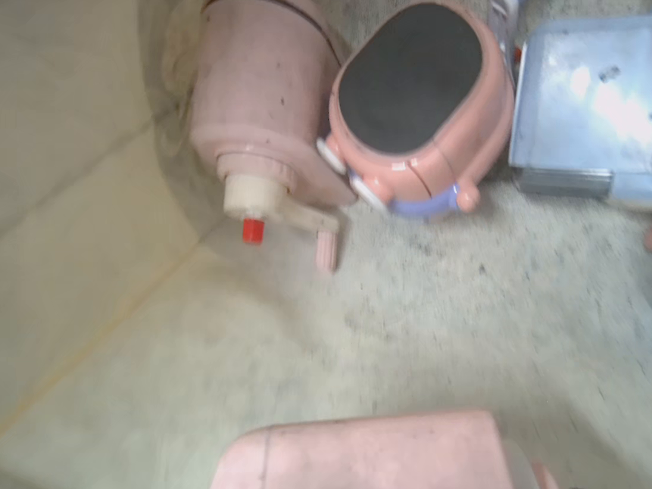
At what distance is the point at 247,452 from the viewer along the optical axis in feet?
0.260

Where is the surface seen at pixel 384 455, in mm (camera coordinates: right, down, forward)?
(12, 39, 75)

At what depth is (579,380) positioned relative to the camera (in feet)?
0.527

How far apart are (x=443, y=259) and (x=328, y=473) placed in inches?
5.81

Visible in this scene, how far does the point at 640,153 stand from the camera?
5.92 inches

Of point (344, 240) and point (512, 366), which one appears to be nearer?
point (512, 366)

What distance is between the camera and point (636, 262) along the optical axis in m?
0.180

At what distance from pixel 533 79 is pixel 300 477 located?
0.165 metres

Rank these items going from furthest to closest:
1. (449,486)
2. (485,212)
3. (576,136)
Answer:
(485,212), (576,136), (449,486)

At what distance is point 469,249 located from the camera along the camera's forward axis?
0.204 m

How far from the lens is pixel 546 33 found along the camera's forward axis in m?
0.161

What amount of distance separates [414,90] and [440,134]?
0.071 feet

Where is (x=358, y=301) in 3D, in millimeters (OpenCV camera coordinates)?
(18, 28, 203)

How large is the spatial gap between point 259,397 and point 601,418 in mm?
148

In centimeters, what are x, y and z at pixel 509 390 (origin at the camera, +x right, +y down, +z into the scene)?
(8.1, 6.0, 16.5)

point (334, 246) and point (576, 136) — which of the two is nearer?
point (576, 136)

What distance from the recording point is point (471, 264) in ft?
0.654

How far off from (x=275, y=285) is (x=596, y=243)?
0.537ft

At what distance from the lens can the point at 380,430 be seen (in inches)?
3.09

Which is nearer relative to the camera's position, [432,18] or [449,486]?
[449,486]

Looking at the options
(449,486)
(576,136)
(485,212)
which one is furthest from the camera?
(485,212)

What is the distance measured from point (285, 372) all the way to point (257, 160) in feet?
0.304

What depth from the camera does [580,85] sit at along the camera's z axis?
15.7 centimetres
